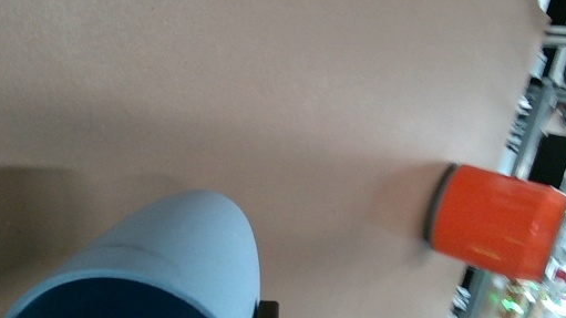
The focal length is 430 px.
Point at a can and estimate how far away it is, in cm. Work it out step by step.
Pixel: (496, 223)
Opposite edges: (479, 267), (508, 176)
Span in pixels = √((508 − 479)² + (267 − 176)²) = 96 px
Real span ≈ 16.3 cm
Distance = focal length × real span ÷ span in pixels = 430 × 16.3 ÷ 96 = 73.0 cm
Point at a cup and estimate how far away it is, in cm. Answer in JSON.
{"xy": [153, 277], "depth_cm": 11.3}
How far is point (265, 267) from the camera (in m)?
0.414
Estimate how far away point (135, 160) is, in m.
0.268
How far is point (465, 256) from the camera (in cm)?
74.5
